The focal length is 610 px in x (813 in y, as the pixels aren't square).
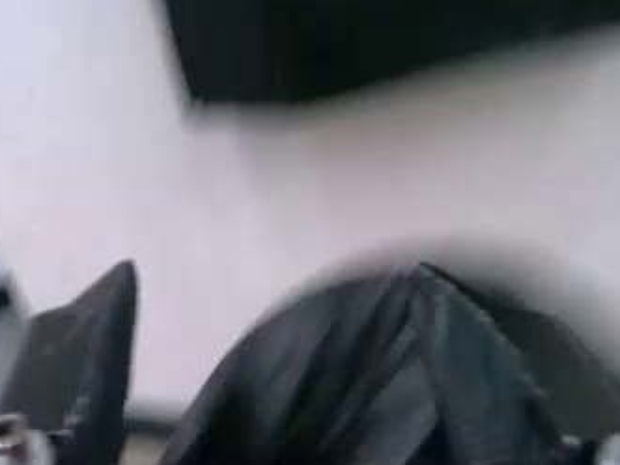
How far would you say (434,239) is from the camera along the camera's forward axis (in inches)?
21.69

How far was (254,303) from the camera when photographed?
653 mm

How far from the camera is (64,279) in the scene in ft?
2.382

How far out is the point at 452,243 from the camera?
545mm
